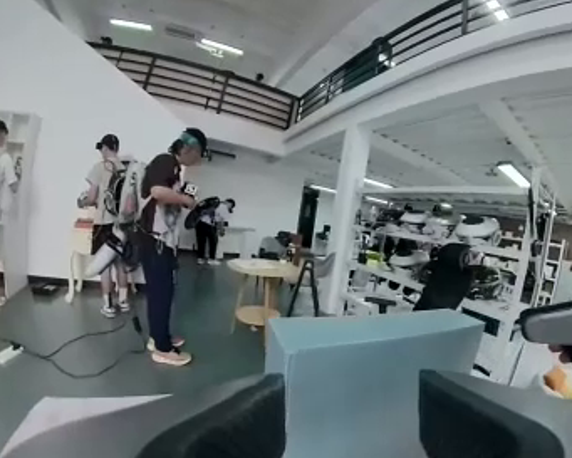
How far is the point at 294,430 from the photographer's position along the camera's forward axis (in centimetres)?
16.1

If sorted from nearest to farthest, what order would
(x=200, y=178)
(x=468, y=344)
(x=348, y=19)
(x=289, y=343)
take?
(x=289, y=343) < (x=468, y=344) < (x=348, y=19) < (x=200, y=178)

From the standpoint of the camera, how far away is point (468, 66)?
1454 mm

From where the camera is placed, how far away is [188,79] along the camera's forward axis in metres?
4.406

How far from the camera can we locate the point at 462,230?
5.080 ft

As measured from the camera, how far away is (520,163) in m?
2.714

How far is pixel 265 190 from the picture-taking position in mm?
5916

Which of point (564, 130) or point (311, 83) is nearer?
point (564, 130)

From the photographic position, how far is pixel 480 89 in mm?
1417

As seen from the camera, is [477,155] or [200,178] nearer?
[477,155]

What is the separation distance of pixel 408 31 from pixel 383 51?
51.0 centimetres

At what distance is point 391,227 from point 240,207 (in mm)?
4068

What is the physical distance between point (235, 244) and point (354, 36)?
571.8 centimetres

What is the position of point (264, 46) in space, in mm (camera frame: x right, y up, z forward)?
(-856, 5195, 6615)

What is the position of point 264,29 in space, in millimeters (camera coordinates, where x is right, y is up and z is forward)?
(-824, 5171, 5877)

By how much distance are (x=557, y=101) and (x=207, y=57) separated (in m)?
8.236

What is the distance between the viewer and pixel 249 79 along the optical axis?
4.746 metres
